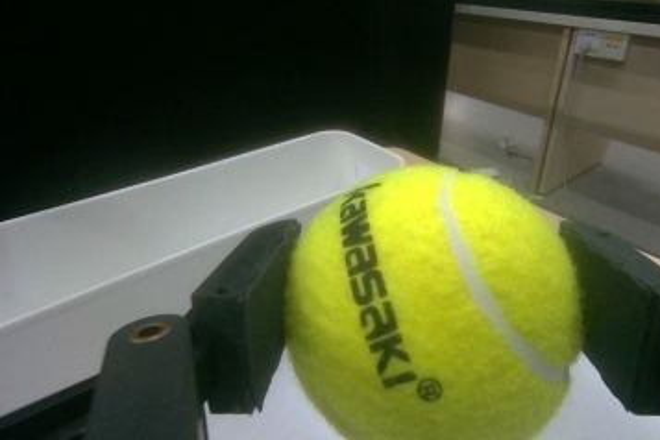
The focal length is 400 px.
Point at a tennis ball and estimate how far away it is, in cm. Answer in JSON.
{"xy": [433, 322], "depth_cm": 6.8}
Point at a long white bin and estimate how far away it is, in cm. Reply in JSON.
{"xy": [108, 259], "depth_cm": 26.0}
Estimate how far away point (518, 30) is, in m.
1.622
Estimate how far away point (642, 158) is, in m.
2.211
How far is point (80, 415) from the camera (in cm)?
6.1
